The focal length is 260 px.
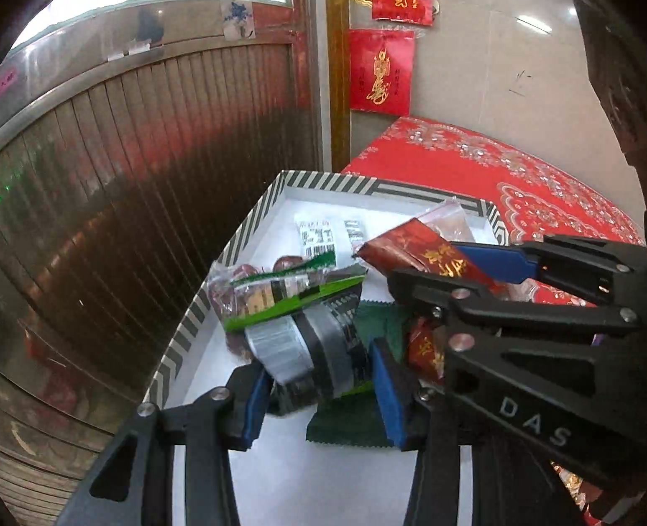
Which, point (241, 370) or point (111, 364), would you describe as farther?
point (111, 364)

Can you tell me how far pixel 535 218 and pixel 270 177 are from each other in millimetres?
505

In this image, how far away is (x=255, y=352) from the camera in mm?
95

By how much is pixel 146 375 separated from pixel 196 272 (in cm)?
19.9

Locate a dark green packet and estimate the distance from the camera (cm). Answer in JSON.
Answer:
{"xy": [366, 409], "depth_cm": 12.3}

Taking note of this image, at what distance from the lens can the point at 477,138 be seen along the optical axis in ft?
1.621

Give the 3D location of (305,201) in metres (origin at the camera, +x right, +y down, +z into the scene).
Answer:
(-0.018, -0.066, 0.267)

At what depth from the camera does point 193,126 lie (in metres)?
0.298

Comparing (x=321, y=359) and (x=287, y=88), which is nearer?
(x=321, y=359)

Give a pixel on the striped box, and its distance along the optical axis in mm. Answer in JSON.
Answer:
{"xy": [257, 207], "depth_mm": 212}

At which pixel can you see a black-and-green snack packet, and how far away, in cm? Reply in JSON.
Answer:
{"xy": [312, 347], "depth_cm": 9.7}

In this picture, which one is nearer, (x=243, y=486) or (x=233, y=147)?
(x=243, y=486)

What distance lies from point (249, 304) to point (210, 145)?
13.13 inches

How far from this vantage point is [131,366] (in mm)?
284

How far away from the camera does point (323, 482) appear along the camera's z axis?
100mm

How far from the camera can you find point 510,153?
45.4 cm

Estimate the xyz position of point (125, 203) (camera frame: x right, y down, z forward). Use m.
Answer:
(-0.241, -0.077, 0.240)

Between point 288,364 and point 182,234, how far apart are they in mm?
335

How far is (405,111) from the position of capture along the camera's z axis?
22.55 inches

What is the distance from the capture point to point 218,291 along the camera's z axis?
0.141 metres
